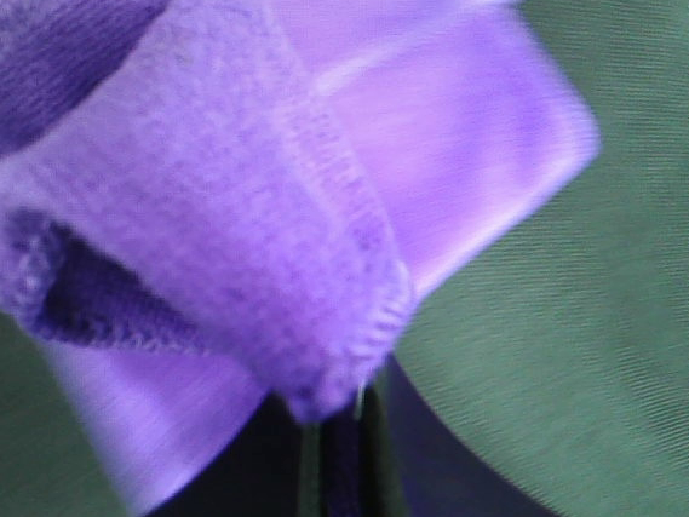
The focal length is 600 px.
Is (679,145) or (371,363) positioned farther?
(679,145)

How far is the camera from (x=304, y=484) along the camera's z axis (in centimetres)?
7.1

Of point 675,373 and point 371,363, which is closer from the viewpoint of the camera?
point 371,363

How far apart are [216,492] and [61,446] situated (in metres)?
0.134

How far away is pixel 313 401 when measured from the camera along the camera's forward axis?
9.2cm

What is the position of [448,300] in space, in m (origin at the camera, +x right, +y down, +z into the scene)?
(0.039, 0.016, 0.227)

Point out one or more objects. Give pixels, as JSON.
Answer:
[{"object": "towel", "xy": [256, 202]}]

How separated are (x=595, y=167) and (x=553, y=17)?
0.204 feet

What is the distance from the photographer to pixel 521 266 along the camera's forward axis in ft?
0.780

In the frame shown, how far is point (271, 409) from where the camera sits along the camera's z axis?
89 millimetres

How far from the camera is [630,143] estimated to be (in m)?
0.251

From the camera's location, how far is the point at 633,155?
0.829 ft

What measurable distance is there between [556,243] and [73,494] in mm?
192

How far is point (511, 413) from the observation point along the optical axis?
0.243 meters

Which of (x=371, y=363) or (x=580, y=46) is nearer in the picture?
(x=371, y=363)

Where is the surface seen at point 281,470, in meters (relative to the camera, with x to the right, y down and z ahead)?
(-0.008, 0.025, 0.074)

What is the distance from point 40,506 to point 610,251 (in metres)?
0.227

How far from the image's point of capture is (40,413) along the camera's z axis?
0.178 meters
